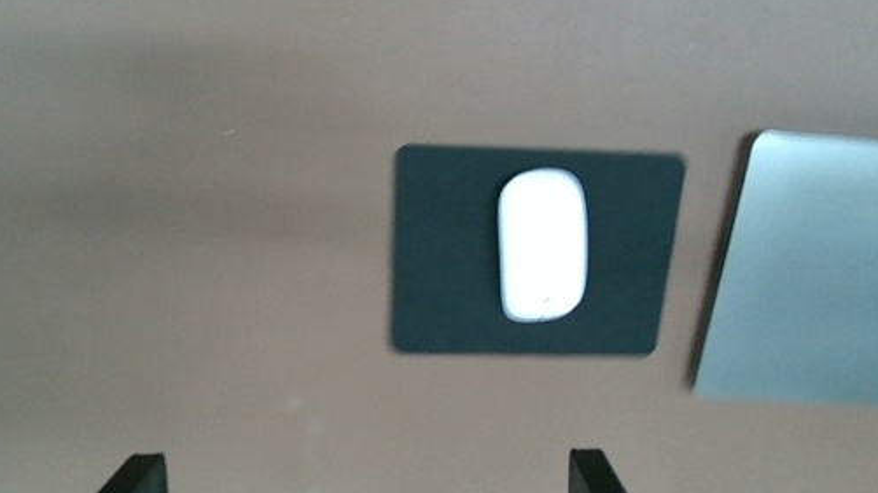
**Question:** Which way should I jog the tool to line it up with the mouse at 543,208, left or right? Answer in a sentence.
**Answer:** The lateral correction needed for the mouse at 543,208 is to the right.

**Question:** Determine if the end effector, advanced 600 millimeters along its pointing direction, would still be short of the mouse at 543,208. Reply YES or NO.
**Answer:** NO

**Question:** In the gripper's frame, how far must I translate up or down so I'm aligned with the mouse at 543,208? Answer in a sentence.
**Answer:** The up/down offset of the mouse at 543,208 from the tool axis, in the gripper frame, is 34 millimeters up.

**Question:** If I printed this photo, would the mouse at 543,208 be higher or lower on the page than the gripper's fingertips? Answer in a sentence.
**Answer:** In the photo, the mouse at 543,208 appears higher than the gripper's fingertips.

